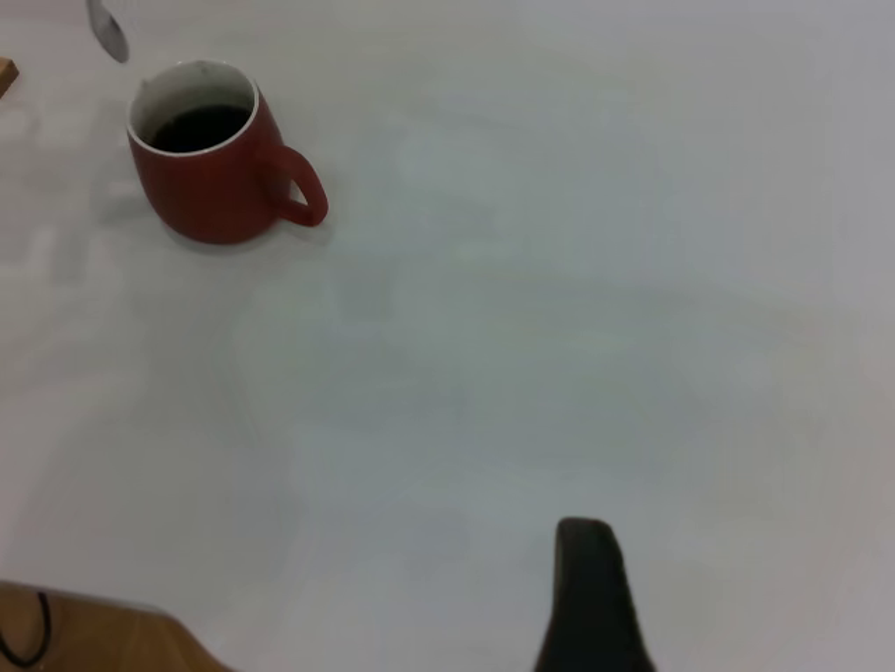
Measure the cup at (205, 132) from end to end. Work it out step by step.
Actual size ≈ 11.5 cm
Edge pixels: (173, 67), (256, 235)
Apparent size = √((256 − 173)² + (235 − 67)²) = 187 px
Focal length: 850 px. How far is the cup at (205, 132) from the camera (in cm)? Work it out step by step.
Distance from the camera = focal length × actual size / apparent size = 850 × 11.5 / 187 = 52.3 cm
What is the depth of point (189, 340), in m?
0.539
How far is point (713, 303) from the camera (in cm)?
55.8
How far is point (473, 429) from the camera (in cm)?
51.1
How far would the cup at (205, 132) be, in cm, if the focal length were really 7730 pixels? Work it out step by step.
Distance from the camera = focal length × actual size / apparent size = 7730 × 11.5 / 187 = 475.4 cm
